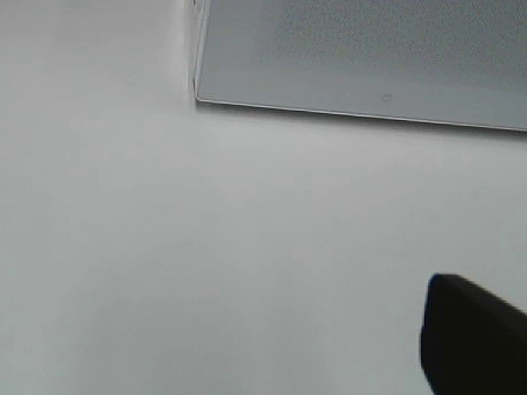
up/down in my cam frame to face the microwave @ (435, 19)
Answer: up
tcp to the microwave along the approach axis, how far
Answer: 34.3 centimetres
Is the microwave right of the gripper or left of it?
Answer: right
